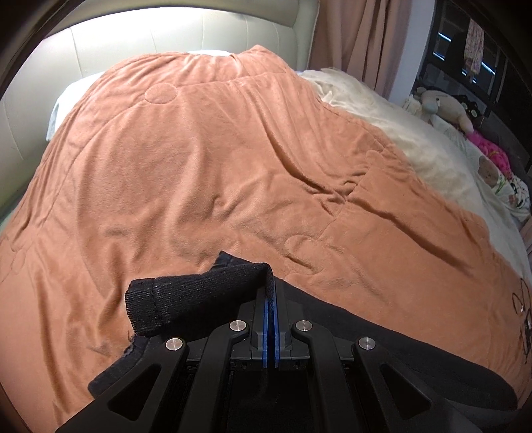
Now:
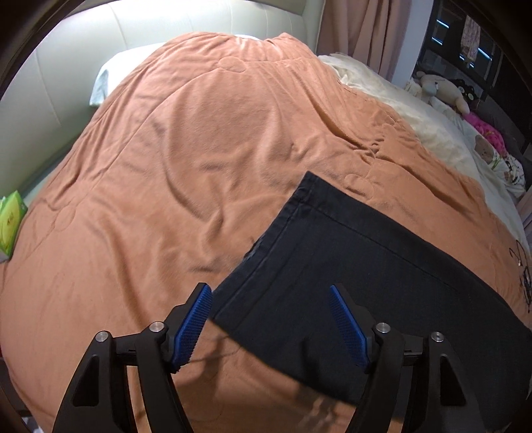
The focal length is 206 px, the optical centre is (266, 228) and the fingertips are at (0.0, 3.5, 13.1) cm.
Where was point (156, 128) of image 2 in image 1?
[74, 183]
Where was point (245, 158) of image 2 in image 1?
[153, 220]
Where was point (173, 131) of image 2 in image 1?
[81, 190]
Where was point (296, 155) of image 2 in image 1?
[220, 211]
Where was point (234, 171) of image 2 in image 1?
[138, 238]
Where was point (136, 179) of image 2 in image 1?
[62, 237]
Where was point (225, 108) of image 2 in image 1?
[135, 156]
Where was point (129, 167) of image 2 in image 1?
[58, 222]
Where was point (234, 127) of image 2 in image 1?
[143, 181]
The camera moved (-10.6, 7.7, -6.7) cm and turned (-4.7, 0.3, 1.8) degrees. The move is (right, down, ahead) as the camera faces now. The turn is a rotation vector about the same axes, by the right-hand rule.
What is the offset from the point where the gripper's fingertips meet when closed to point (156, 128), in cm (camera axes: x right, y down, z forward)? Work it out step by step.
Same point in image 1: (74, 183)
Lens distortion: too large to triangulate
Depth ≈ 24.1 cm
Right of the camera ≈ -15.9 cm
Down from the camera ≈ -14.5 cm
From the fingertips = (right, down, depth) - fingertips = (-15.9, -14.5, 24.1) - (0.0, 3.5, 13.1) = (-15.9, -18.0, 11.0) cm
Would the fingertips close on that exact spot? no
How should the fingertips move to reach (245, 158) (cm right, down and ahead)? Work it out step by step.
Same point in image 1: (153, 220)
Lens distortion: too large to triangulate
Depth ≈ 27.7 cm
Right of the camera ≈ -3.0 cm
Down from the camera ≈ -9.9 cm
From the fingertips = (right, down, depth) - fingertips = (-3.0, -9.9, 27.7) - (0.0, 3.5, 13.1) = (-3.0, -13.4, 14.6) cm
Would the fingertips close on that exact spot? no
